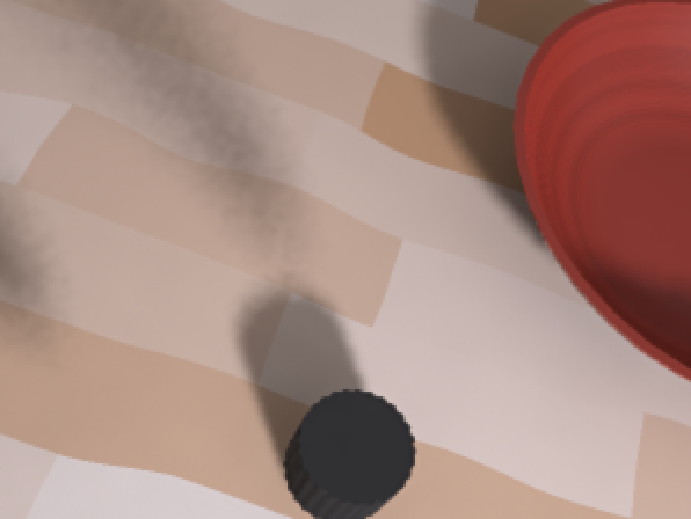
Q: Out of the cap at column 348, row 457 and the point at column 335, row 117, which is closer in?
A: cap at column 348, row 457
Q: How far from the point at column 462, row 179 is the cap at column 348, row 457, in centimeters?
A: 10.4
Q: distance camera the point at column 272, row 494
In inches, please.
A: 7.9
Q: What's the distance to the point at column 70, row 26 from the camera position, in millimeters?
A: 256
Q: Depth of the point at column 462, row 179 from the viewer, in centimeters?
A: 26.3
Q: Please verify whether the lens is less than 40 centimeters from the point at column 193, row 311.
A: yes
